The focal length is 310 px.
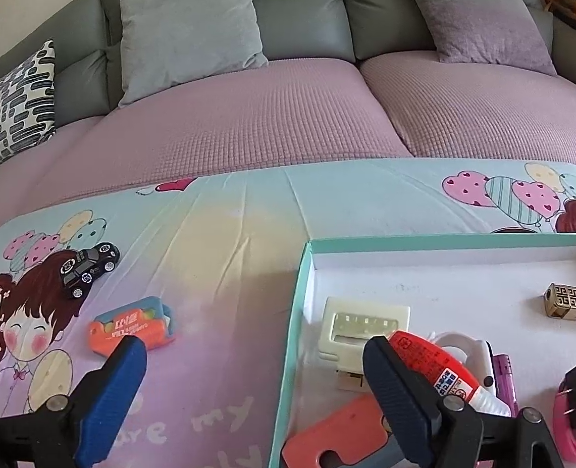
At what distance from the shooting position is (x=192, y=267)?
0.256 m

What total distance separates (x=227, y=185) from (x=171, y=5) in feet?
2.181

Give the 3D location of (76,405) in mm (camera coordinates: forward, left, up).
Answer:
(60, 56, -46)

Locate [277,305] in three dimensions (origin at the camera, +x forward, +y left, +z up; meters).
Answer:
(0.219, 0.007, -0.052)

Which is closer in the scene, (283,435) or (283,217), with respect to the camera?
(283,435)

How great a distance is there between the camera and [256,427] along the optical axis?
0.529ft

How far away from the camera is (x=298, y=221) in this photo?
273 millimetres

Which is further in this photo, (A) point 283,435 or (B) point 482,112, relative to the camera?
(B) point 482,112

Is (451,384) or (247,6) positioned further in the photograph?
(247,6)

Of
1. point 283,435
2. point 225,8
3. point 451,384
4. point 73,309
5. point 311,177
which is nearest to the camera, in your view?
point 451,384

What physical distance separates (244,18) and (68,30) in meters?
0.705

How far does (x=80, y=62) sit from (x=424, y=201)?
3.820ft

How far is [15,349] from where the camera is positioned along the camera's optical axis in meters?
0.215

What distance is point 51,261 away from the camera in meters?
0.293

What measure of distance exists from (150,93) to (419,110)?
0.625 meters

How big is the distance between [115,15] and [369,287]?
118.5 cm

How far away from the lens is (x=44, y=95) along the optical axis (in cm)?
73.3

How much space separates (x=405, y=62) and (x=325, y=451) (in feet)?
2.498

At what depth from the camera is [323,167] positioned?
0.331 m

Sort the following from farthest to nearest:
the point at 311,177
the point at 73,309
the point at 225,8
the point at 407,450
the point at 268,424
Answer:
the point at 225,8 → the point at 311,177 → the point at 73,309 → the point at 268,424 → the point at 407,450

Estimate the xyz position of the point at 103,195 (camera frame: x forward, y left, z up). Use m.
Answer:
(0.386, 0.262, 0.060)

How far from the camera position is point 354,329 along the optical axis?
0.168 metres

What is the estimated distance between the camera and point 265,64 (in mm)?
674
